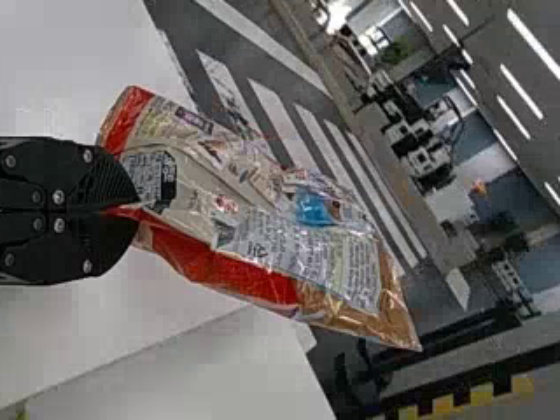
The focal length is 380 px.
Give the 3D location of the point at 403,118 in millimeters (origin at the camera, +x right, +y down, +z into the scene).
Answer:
(2817, -2119, 8953)

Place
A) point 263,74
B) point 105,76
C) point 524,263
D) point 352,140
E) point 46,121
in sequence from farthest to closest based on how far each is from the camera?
point 524,263
point 352,140
point 263,74
point 105,76
point 46,121

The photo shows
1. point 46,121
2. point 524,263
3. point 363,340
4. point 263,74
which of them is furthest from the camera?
point 524,263

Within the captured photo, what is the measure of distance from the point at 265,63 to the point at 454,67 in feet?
10.756

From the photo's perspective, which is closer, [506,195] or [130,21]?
[130,21]

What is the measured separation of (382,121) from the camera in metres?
6.761

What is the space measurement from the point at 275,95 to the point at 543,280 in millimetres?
12375

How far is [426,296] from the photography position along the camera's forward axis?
4.519 m

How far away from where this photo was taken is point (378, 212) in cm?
485.4

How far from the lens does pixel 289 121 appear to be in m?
3.870

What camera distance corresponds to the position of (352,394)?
2.055 m

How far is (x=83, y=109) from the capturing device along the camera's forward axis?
43.2 cm

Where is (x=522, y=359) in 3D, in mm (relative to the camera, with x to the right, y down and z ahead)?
(695, 432, 1142)

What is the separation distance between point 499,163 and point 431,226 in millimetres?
7778

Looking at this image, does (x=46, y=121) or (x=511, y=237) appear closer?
(x=46, y=121)

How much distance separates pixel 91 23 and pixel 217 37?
3.214 m

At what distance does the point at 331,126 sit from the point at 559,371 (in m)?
4.090

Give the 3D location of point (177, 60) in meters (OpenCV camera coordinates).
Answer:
(-0.697, -1.015, 2.520)

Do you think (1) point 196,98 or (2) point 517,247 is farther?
(2) point 517,247

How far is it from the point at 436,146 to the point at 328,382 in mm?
8654

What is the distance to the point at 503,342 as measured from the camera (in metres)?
2.429

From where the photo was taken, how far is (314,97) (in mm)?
5470

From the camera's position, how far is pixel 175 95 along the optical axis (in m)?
0.635
